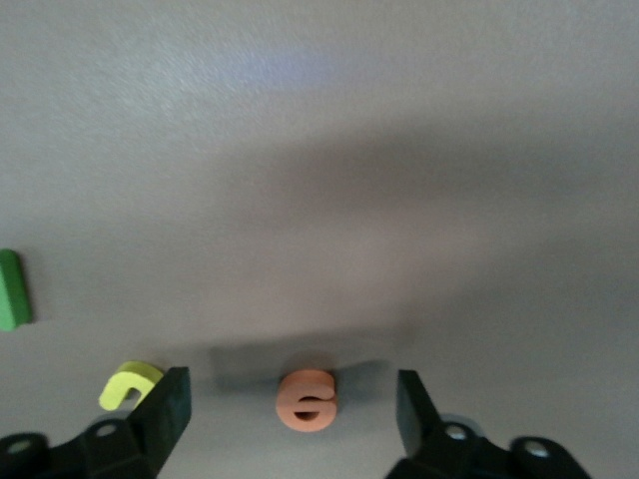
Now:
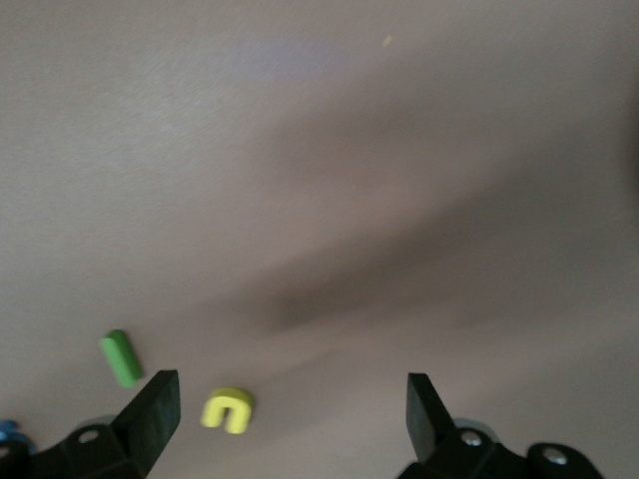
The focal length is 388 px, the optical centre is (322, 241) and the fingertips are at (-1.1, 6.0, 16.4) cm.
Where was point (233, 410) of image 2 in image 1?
[138, 392]
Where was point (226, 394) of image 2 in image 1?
[137, 370]
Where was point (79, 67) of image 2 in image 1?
out of view
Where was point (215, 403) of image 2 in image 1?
[121, 380]
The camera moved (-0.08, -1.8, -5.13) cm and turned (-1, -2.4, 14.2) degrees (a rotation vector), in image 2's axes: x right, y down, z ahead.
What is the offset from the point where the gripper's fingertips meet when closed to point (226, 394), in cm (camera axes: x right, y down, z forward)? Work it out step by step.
In image 1: (137, 370)
Lens distortion: small
Corrected for the turn = (137, 370) rotated by (1, 2.4, -14.2) degrees = (193, 399)
Parallax in x = 193 − 226 = -33 px
Pixels from centre = 193 − 322 = -129 px
Depth = (focal length × move right − pixels from centre × move ahead) ÷ parallax = (388 × (-0.08) − (-129) × (-5.13)) ÷ (-33) = (-31.04 − 661.77) ÷ (-33) = -692.81 ÷ (-33) = 21.0 cm
Right of the camera = (x − centre x) × depth ÷ focal length = (226 − 322) × 21.0 ÷ 388 = -5.2 cm
Down from the camera = (y − centre y) × depth ÷ focal length = (394 − 241) × 21.0 ÷ 388 = 8.3 cm
Offset = (right, down, depth) − fingertips = (-5.2, 8.3, 21.0) − (-1.1, 6.0, 16.4) = (-4.1, 2.3, 4.6) cm
Between the fingers? no
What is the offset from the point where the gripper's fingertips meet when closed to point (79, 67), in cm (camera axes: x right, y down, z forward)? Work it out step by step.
In image 1: out of view, so can't triangulate
Depth by eye ≈ 16.9 cm
Right of the camera ≈ -10.7 cm
Down from the camera ≈ -7.7 cm
Offset = (right, down, depth) − fingertips = (-10.7, -7.7, 16.9) − (-1.1, 6.0, 16.4) = (-9.6, -13.7, 0.5) cm
Between the fingers? no
